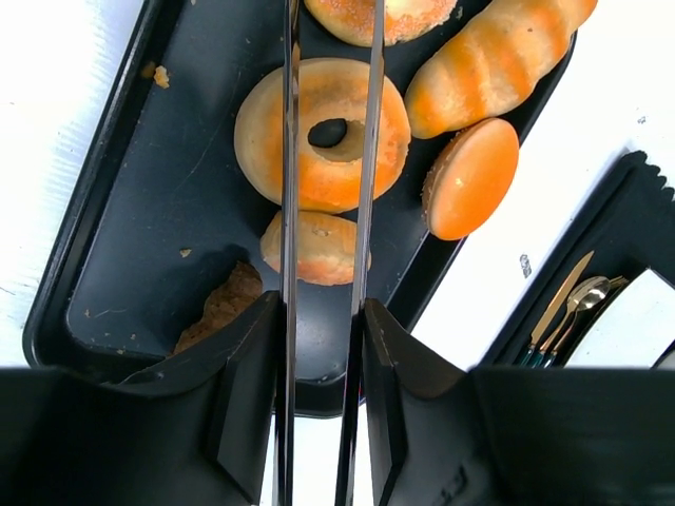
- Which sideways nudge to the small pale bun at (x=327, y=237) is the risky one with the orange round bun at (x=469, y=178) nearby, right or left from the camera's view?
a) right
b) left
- a) right
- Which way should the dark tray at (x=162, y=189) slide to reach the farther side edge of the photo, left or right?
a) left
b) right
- b) right
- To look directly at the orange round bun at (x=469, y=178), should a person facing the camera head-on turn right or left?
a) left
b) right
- a) left
